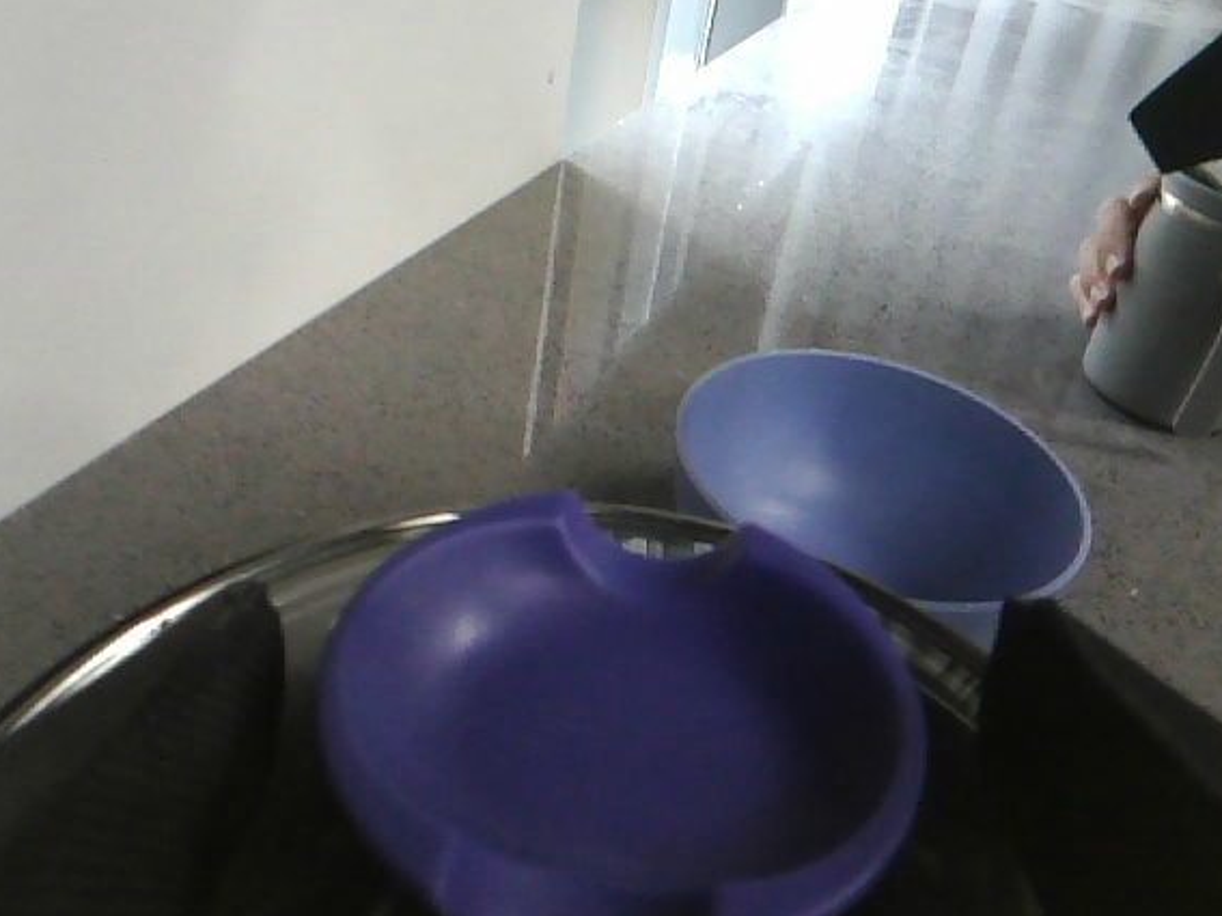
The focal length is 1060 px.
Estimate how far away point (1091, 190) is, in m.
0.888
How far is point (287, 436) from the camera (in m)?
0.438
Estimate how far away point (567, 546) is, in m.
0.112
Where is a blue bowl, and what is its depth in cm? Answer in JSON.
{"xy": [578, 729], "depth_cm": 10.3}
